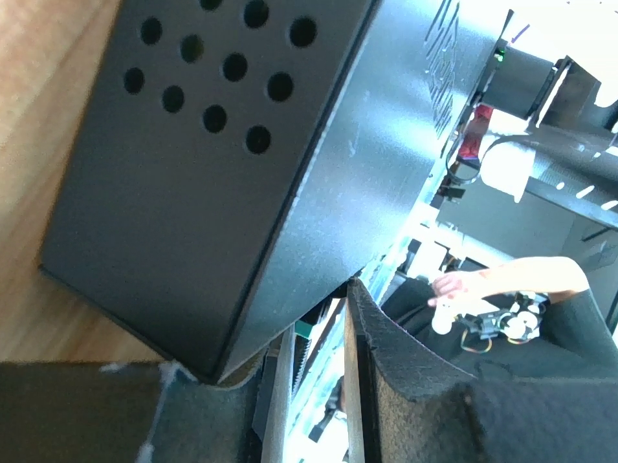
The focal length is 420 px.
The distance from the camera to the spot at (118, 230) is 0.047 metres.
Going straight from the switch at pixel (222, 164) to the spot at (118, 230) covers 0.014 metres.
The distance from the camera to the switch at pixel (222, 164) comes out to 0.046 metres.
